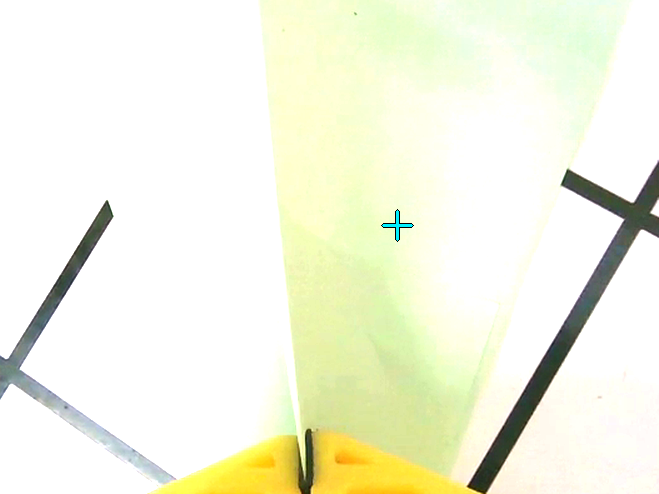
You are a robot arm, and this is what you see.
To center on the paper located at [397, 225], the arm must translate right.
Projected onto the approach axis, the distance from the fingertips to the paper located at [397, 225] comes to 3cm.
